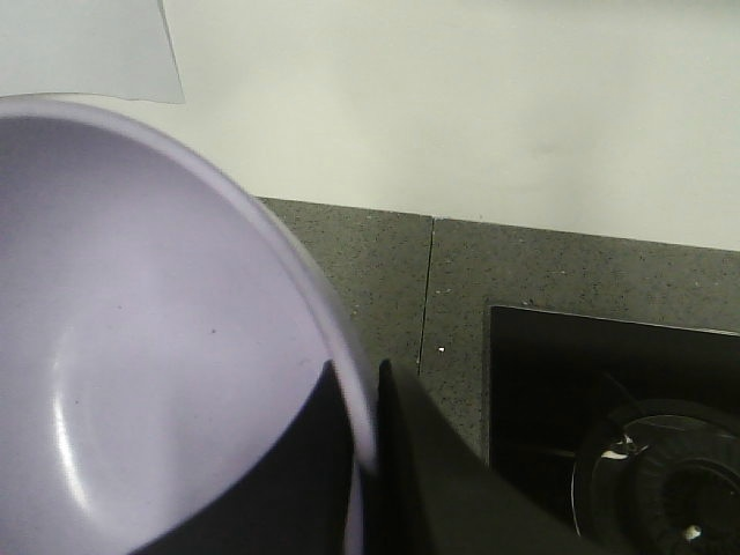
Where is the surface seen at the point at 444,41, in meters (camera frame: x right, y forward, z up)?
(0.055, 0.442, 0.167)

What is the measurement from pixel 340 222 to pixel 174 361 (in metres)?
0.446

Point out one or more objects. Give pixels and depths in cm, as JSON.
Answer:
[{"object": "bowl", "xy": [139, 346], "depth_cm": 15.2}]

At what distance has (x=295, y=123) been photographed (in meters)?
0.526

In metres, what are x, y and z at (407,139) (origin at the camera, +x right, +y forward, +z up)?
(0.032, 0.521, 0.108)

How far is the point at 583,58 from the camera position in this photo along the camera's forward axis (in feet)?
1.433

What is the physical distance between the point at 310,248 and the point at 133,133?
1.507ft

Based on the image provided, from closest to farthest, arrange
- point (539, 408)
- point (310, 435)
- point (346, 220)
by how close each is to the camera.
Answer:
1. point (310, 435)
2. point (539, 408)
3. point (346, 220)

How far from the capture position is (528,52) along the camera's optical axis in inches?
17.30

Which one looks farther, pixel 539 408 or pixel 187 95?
pixel 187 95

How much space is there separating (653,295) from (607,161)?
0.133 metres

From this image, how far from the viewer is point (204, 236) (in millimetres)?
136

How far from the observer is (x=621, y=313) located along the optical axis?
1.710 feet

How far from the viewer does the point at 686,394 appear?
0.468 meters

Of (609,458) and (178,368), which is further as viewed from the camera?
(609,458)

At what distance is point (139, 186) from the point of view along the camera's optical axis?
0.132 metres

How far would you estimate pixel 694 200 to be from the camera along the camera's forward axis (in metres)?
0.528

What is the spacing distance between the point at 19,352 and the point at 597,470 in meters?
0.399
